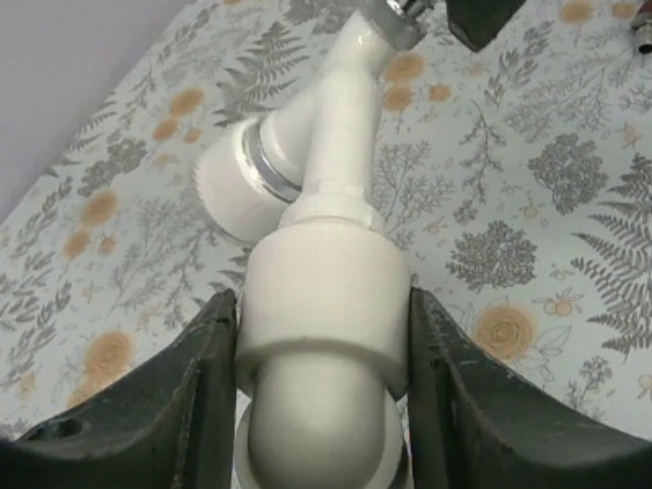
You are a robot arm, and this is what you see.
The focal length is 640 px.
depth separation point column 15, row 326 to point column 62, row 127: 0.13 m
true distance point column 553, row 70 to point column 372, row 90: 0.40 m
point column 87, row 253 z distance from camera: 0.60 m
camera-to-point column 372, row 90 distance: 0.18 m
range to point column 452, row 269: 0.46 m
